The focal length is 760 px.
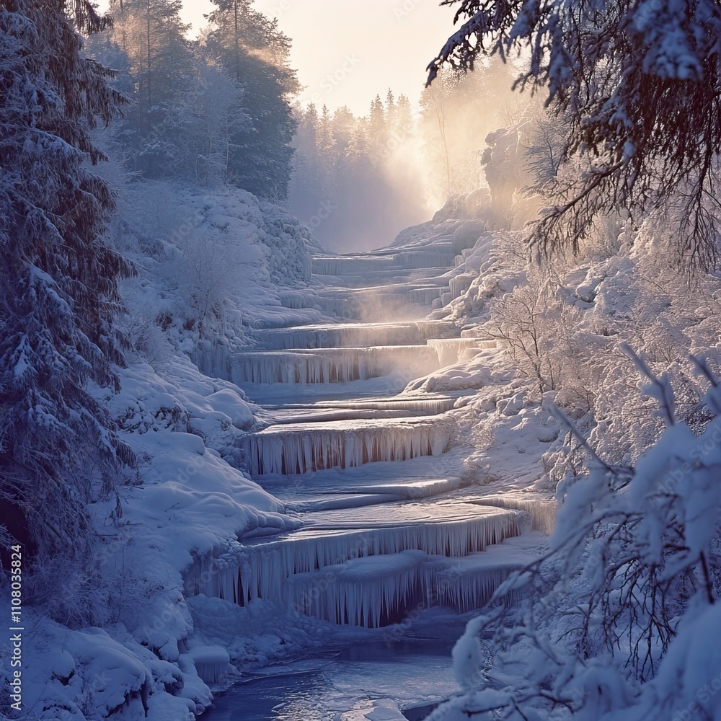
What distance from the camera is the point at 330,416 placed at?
18.7 meters

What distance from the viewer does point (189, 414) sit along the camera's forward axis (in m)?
16.7

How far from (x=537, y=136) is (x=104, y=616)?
30536 millimetres

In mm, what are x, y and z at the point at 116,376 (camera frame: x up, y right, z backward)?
(-215, -3379, -10516)

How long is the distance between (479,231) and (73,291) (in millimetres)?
31178

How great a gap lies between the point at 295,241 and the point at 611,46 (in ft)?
110

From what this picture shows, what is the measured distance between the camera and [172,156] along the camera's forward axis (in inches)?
1567

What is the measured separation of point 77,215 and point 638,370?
8.61m

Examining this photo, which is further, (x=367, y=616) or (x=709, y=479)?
(x=367, y=616)

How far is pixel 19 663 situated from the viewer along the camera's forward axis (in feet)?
25.5

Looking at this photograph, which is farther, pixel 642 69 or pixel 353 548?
pixel 353 548

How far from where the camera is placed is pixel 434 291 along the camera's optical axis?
30.8m

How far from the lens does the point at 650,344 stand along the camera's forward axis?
1261 centimetres

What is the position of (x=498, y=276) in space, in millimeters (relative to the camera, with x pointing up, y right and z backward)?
(2768, 4550, -25031)

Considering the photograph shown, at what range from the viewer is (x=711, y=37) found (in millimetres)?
3902

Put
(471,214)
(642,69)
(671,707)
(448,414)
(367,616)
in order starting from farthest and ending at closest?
(471,214)
(448,414)
(367,616)
(642,69)
(671,707)

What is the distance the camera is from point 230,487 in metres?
14.2

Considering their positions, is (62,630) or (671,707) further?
(62,630)

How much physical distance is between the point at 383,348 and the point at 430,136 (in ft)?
152

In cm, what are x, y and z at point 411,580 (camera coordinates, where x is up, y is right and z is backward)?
(-377, 87, -1298)

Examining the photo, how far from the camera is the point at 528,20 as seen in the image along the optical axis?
4.00 metres

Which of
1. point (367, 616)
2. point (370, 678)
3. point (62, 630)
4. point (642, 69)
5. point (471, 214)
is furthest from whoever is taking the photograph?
point (471, 214)

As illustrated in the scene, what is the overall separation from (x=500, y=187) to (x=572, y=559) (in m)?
37.5
